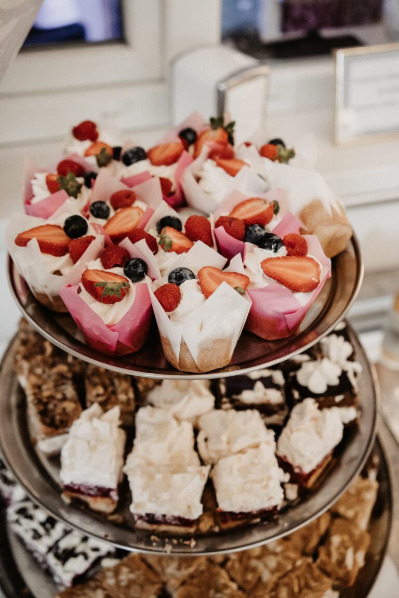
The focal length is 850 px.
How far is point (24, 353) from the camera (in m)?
0.838
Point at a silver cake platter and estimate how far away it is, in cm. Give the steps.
Pixel: (245, 345)
Opposite edges: (49, 340), (348, 309)
Size in the image = sqrt((348 - 49)^2 + (340 - 309)^2) = 301 px
Actual size ≈ 25.1 cm
Distance from the camera = focal length * actual size / size in the image = 850 * 25.1 / 301 = 70.9 cm
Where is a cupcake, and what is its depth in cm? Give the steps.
Pixel: (200, 309)
Opposite edges: (193, 371), (208, 247)
Size in the image = sqrt((208 - 193)^2 + (371 - 247)^2) = 125 px
Actual size ≈ 9.8 cm
Distance from the camera = focal length * actual size / size in the image = 850 * 9.8 / 125 = 66.6 cm
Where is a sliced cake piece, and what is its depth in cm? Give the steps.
Pixel: (94, 459)
Opposite edges: (91, 507), (97, 404)
Size in the image = sqrt((97 - 91)^2 + (507 - 404)^2) = 103 px
Actual size ≈ 9.2 cm
Distance from the camera = focal length * actual size / size in the image = 850 * 9.2 / 103 = 75.9 cm
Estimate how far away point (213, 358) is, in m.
0.678
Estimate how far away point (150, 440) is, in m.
0.773
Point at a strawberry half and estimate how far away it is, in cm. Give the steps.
Pixel: (293, 272)
Opposite edges: (260, 263), (319, 279)
Size in the image = sqrt((319 - 260)^2 + (279 - 263)^2) = 61 px
Actual size ≈ 4.9 cm
Distance from the camera = focal length * actual size / size in the image = 850 * 4.9 / 61 = 68.3 cm
